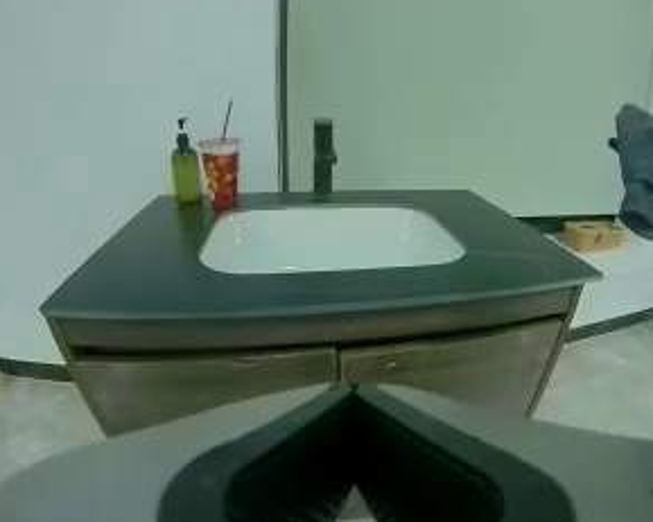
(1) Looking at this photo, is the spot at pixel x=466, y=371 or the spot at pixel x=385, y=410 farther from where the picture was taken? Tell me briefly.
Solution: It's the spot at pixel x=466, y=371.
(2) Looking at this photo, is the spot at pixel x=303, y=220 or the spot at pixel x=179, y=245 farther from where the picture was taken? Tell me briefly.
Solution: It's the spot at pixel x=303, y=220.
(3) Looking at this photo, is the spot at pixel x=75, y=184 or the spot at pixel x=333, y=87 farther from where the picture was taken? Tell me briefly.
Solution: It's the spot at pixel x=333, y=87.
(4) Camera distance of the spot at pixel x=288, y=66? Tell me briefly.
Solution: I'd say 900 millimetres.
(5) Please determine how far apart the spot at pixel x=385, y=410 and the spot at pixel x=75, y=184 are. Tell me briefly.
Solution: Around 1013 millimetres.
